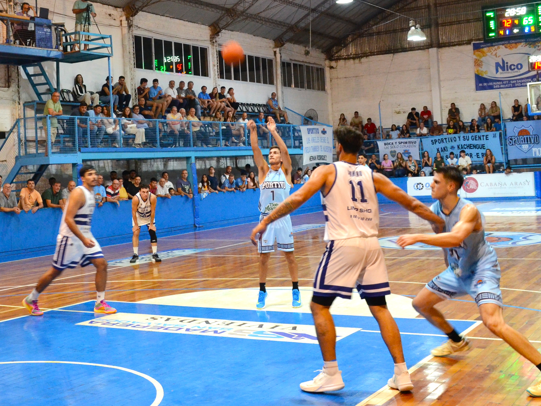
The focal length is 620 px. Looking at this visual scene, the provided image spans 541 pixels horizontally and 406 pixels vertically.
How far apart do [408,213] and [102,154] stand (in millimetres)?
10580

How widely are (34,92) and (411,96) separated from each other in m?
20.6

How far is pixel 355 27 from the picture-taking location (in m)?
34.2

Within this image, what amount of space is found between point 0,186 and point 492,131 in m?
19.8

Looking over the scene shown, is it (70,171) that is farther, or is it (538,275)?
(70,171)

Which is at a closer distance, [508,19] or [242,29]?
[508,19]

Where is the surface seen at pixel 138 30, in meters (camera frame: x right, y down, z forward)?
(-5.09, -6.63, 23.68)

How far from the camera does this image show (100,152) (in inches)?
732

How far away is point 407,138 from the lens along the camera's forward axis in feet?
94.7

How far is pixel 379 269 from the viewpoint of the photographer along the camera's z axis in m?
4.76

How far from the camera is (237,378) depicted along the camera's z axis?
523 centimetres

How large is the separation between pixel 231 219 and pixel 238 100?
8037 mm

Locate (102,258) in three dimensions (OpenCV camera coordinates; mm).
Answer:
(-2191, 722, 7995)

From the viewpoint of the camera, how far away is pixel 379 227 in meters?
17.8

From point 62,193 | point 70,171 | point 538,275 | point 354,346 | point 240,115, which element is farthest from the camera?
point 240,115

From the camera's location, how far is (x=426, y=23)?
107 ft

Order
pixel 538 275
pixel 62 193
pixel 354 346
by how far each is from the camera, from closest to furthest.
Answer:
pixel 354 346, pixel 538 275, pixel 62 193

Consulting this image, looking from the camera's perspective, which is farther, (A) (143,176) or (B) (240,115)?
(B) (240,115)

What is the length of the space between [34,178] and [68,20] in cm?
615

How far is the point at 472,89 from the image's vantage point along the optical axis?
104 feet

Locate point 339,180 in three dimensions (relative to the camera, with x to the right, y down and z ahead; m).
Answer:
(0.52, -0.17, 4.75)

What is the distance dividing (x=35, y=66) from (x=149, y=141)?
429cm

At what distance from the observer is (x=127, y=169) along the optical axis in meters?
22.8
